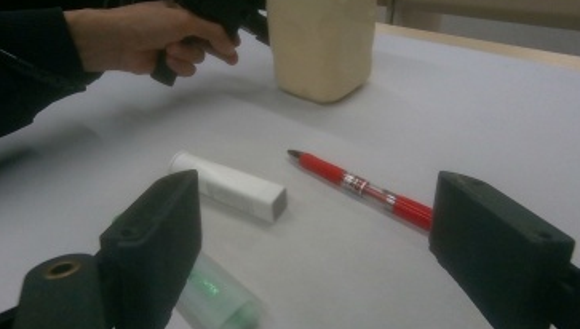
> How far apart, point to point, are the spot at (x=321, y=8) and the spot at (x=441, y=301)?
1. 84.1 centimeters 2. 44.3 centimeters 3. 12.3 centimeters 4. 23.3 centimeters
4
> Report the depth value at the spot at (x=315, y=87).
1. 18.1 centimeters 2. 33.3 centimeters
2
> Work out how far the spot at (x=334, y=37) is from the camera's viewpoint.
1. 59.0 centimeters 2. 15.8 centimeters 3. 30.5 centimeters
3
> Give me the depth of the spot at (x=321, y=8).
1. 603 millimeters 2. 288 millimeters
2
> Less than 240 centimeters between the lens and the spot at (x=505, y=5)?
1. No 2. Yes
2
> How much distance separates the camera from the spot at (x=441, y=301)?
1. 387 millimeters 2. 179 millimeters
2
